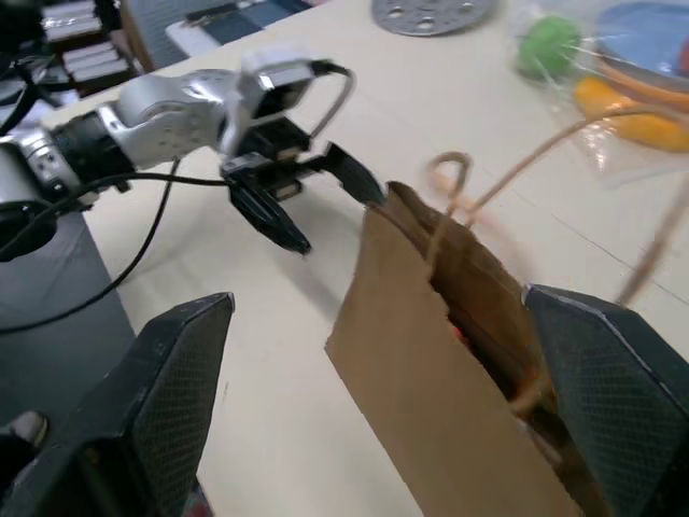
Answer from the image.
point column 682, row 303 depth (from camera) - 348 millimeters
point column 677, row 37 depth (from camera) - 474 millimeters
camera depth of point column 264, row 116 - 301 millimeters
point column 465, row 30 distance to camera - 650 millimeters
farther from viewpoint point column 632, row 85 vs point column 306, row 487 - Point column 632, row 85
point column 148, row 479 distance from lens - 61 millimeters
